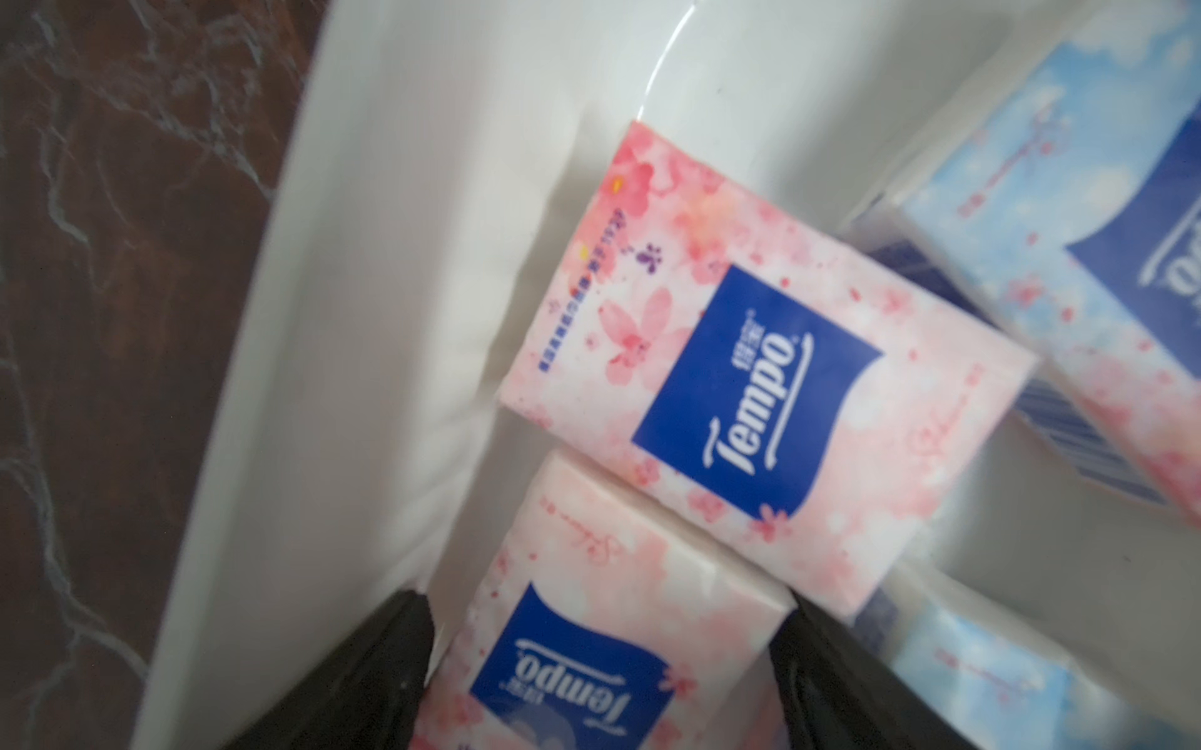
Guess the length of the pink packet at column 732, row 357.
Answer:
2.8in, roughly.
